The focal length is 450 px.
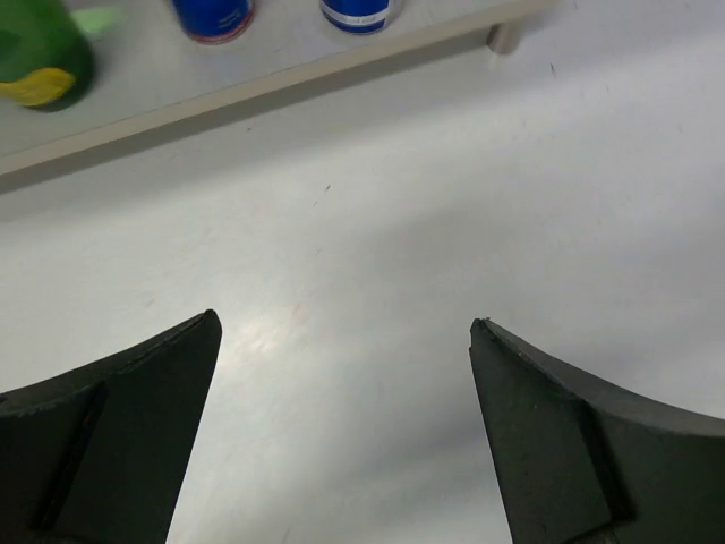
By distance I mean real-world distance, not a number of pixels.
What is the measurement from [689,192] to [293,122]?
0.289m

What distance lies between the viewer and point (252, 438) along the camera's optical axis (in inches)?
11.33

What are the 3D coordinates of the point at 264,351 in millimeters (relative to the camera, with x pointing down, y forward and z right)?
(52, 299, -65)

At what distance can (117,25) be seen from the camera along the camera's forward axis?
277mm

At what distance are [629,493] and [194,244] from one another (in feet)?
0.992

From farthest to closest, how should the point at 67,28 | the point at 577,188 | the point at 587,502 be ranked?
the point at 577,188 → the point at 67,28 → the point at 587,502

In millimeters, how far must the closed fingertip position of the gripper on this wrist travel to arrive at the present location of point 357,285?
157

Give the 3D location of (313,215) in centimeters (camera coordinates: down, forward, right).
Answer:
(-4.2, 31.6, -3.4)

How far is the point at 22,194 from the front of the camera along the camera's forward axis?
1.073 feet

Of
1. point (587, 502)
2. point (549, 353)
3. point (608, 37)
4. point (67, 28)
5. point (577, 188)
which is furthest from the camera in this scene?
point (608, 37)

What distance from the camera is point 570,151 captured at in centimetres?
31.9

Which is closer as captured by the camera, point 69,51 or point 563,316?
point 69,51

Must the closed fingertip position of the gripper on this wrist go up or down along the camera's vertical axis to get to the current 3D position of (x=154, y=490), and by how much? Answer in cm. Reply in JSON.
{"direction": "down", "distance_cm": 3.4}

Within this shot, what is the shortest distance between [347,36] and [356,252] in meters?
0.136

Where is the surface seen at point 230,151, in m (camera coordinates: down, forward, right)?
(-0.092, 0.328, -0.097)

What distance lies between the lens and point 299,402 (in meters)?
0.291

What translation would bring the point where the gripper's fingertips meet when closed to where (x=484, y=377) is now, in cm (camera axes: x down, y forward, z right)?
(1.3, -1.8, 4.3)

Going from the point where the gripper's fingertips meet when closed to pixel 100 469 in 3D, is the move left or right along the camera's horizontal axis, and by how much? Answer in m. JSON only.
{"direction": "left", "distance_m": 0.044}

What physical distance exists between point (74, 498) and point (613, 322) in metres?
0.309

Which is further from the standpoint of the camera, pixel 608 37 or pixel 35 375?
pixel 608 37

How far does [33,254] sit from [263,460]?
0.731 ft

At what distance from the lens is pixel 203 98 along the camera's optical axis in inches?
10.51

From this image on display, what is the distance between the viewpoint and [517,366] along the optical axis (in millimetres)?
104

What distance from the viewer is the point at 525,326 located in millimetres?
296

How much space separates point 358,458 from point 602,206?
0.788ft

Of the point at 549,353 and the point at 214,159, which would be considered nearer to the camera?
the point at 549,353

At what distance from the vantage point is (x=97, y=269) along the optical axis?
1.030 ft
